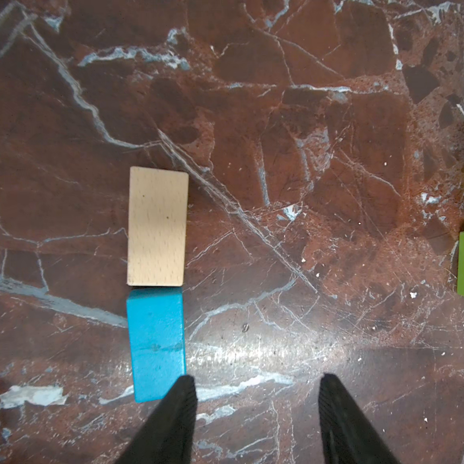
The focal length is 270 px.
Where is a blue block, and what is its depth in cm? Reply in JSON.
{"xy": [154, 305], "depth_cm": 14.9}
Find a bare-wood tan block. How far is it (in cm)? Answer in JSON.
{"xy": [157, 187], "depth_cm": 14.1}
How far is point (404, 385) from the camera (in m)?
0.226
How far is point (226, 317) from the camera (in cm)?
17.7
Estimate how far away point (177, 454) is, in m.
0.077
